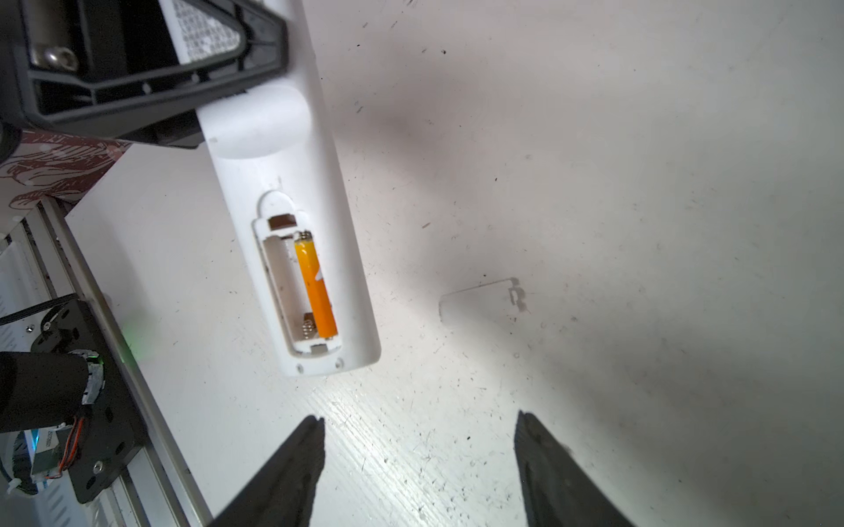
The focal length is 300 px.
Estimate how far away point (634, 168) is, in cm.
23.7
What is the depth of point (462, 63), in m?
0.313
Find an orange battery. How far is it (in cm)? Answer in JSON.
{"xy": [306, 253], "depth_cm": 12.6}
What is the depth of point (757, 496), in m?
0.167
